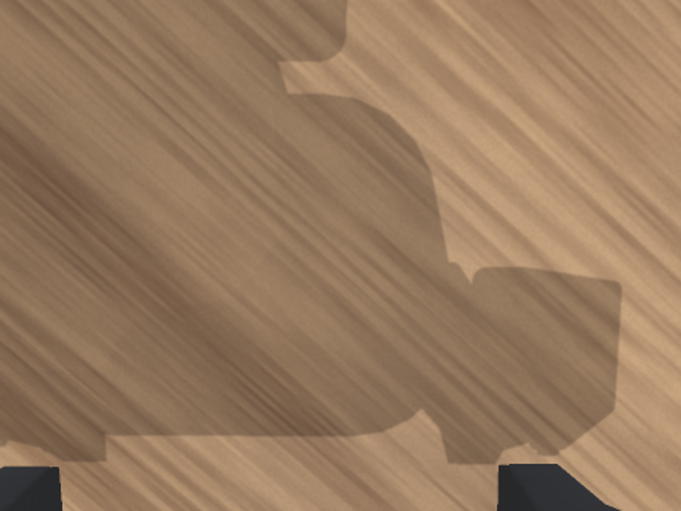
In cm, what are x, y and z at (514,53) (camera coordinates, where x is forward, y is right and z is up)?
(10.1, 3.5, 4.0)

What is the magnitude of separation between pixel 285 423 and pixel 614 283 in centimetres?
7.7

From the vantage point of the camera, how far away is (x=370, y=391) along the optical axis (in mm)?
110

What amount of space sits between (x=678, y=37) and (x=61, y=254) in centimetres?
13.4

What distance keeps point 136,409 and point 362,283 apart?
2.30 inches

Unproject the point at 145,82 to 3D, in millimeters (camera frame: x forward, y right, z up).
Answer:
(101, -41, 36)

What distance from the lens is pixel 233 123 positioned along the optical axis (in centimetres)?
10.3

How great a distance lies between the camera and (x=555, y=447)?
0.112m

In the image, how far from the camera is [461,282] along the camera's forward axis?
0.351 ft

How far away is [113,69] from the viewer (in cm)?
10.1

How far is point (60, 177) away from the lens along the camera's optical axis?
0.340 feet

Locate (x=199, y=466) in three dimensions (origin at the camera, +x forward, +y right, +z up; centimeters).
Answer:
(11.2, -3.2, -4.8)

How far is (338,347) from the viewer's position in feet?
0.357

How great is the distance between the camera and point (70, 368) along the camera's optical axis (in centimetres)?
10.9

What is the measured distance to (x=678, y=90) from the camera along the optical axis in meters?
0.102
